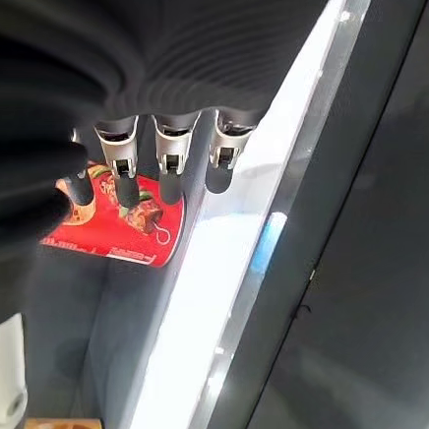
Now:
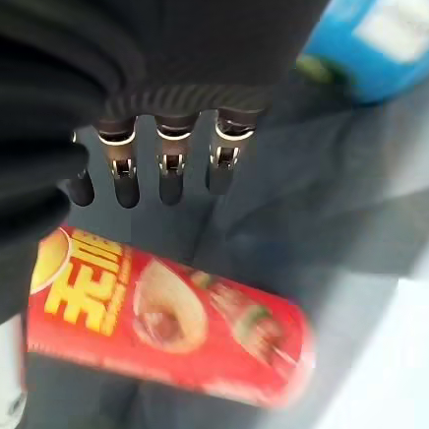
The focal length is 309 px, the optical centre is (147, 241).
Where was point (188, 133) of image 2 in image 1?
on the gripper
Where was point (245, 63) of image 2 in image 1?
on the gripper
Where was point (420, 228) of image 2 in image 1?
hidden
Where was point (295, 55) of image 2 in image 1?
on the gripper
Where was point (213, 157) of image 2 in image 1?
on the gripper
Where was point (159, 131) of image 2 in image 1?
on the gripper
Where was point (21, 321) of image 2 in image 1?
on the gripper
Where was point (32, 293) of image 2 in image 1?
out of view
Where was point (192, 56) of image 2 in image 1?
on the gripper
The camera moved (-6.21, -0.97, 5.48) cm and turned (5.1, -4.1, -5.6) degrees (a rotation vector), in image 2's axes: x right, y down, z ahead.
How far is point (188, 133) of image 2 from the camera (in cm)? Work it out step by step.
Same point in image 1: it moves with the camera, so can't triangulate
Estimated depth: about 13.8 cm
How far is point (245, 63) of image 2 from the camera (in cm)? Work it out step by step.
Same point in image 1: it moves with the camera, so can't triangulate
Estimated depth: about 7.0 cm
